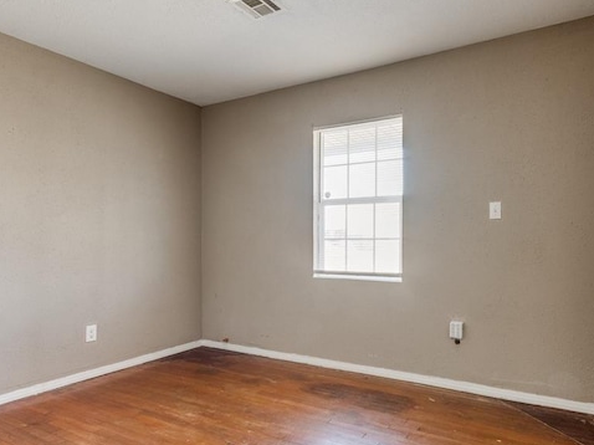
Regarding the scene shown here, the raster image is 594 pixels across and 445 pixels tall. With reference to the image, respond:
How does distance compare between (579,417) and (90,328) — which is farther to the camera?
(90,328)

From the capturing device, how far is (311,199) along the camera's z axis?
3.72 meters

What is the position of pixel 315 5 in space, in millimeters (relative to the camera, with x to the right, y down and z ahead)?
(103, -1274, 2513)

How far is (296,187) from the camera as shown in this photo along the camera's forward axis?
12.5ft

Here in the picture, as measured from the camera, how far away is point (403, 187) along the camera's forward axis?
328cm

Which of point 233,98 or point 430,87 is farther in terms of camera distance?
point 233,98

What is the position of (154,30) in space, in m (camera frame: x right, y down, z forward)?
(-0.94, -1.27, 2.78)

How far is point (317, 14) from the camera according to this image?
103 inches

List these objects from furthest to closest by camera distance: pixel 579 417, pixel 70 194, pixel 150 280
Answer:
pixel 150 280, pixel 70 194, pixel 579 417

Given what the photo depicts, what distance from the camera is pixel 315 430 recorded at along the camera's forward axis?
2.33m

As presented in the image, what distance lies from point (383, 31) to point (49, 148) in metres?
2.50

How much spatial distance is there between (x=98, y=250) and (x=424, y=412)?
2678 mm

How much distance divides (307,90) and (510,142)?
1.72 m

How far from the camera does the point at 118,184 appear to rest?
3.51m

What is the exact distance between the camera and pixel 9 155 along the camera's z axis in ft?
9.19

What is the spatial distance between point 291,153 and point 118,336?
2.18 metres

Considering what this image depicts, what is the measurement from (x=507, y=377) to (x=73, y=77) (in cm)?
381

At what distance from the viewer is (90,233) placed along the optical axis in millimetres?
3286

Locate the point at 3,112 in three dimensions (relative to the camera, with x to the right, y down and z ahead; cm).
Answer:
(-197, -74, 278)

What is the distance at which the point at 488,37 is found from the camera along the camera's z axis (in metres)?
2.95

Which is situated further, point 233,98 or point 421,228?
point 233,98

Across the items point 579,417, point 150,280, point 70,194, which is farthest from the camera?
point 150,280

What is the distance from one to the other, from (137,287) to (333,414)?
6.78 ft
